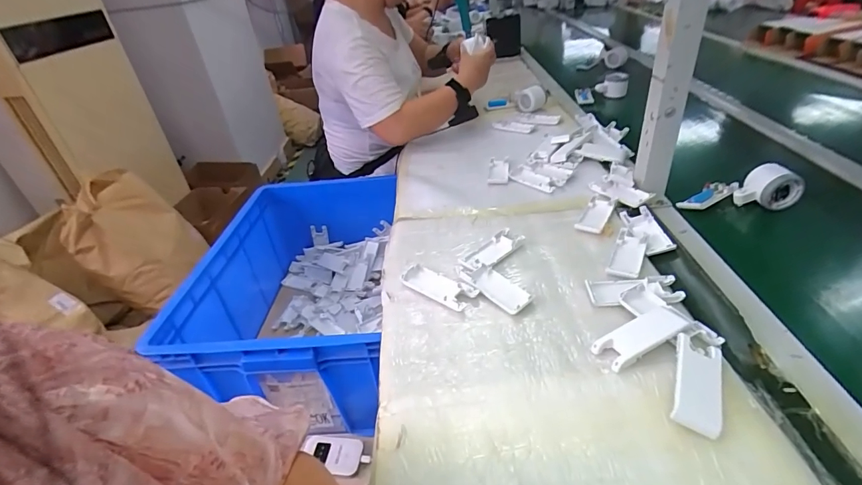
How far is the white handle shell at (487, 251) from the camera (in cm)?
61.3
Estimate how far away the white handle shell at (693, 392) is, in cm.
40.0
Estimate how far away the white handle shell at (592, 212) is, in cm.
66.7
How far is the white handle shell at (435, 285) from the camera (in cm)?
56.0
